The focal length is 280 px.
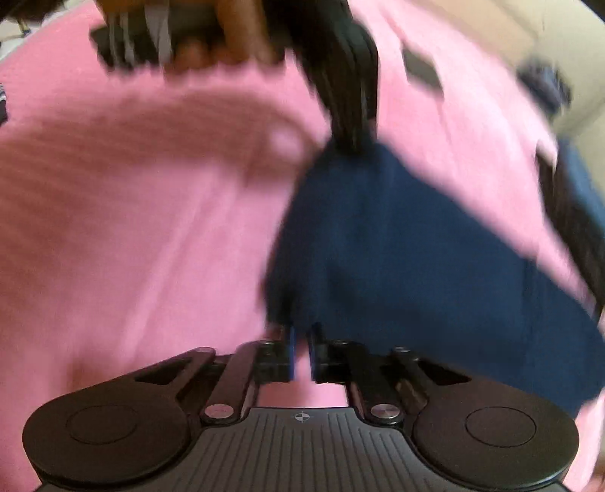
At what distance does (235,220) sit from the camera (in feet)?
0.564

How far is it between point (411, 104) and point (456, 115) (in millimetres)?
104

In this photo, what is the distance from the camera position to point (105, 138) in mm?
150

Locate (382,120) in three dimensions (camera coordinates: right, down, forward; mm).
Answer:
(89, -150, 265)

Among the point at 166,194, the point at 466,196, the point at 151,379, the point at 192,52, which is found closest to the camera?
the point at 151,379

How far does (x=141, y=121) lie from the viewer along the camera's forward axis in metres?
0.162

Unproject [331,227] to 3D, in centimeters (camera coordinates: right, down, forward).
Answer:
(2.1, -2.2, 18.2)

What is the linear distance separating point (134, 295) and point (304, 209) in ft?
0.392

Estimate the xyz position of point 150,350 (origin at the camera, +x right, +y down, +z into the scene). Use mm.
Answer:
(-82, 49, 134)

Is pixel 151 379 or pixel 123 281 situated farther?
pixel 123 281

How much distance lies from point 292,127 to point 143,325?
0.172 m

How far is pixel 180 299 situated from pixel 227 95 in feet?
0.515

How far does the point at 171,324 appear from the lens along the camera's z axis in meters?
0.142

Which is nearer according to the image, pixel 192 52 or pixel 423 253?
pixel 192 52

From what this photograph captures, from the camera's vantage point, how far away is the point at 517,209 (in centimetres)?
31.3

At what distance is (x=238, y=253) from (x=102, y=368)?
0.108 m

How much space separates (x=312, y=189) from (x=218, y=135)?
0.077 meters

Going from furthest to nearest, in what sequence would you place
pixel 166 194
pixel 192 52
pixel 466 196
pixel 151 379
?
pixel 466 196, pixel 166 194, pixel 192 52, pixel 151 379

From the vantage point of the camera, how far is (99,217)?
5.59 inches

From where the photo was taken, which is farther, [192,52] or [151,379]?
[192,52]

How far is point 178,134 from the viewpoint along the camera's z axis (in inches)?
6.72

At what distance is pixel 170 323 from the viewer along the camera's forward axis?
143 mm

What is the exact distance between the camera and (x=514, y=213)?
1.002 ft
